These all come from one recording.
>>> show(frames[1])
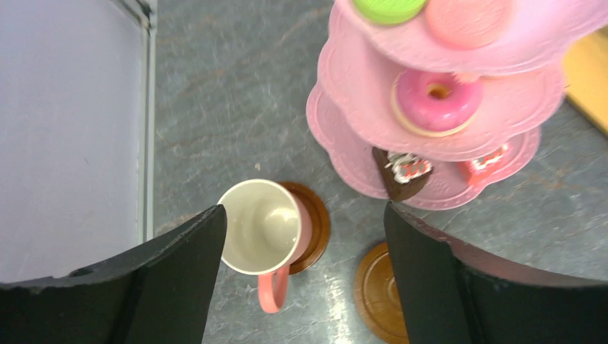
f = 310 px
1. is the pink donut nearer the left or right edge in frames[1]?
Right
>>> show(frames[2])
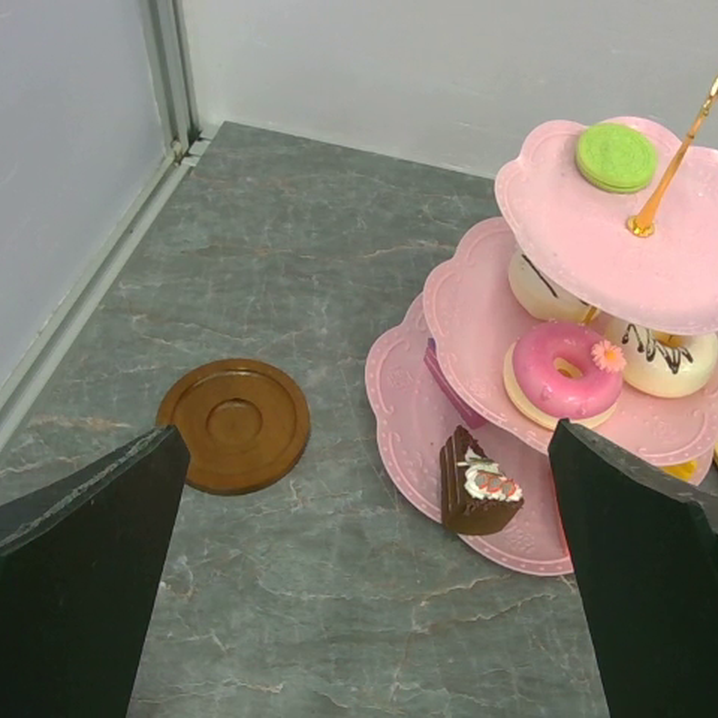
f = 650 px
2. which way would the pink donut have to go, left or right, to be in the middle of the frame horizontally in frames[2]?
Left
